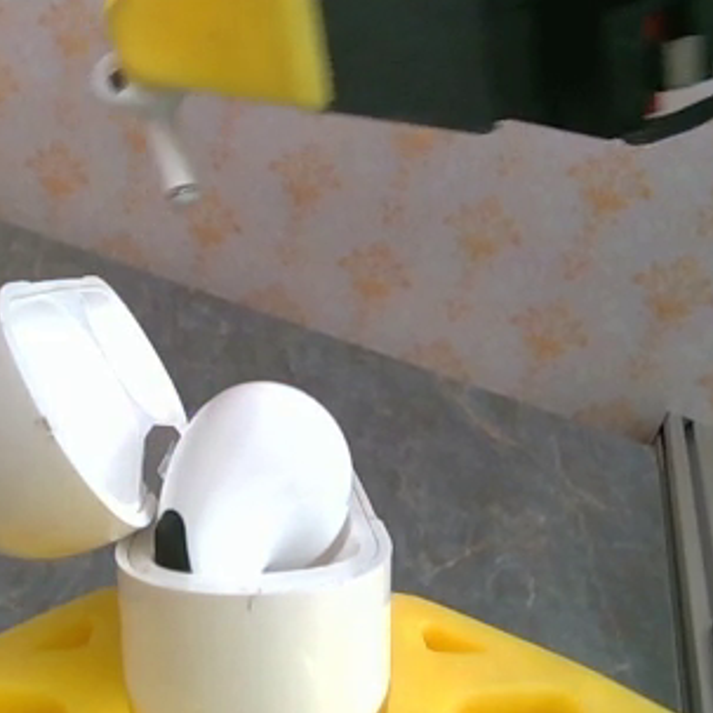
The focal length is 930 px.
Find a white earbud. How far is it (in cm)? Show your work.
Position in the image: (255, 492)
Opposite edges: (171, 467), (346, 499)
Size in the image = √((346 − 171)² + (499 − 467)²) = 178 px
Physical size ≈ 1.4 cm
Depth = focal length × physical size ÷ size in the image = 930 × 1.4 ÷ 178 = 7.3 cm
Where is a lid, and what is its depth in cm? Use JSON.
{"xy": [41, 391], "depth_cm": 6.4}
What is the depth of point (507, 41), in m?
0.167
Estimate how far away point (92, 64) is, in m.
0.740
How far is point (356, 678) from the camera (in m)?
0.065
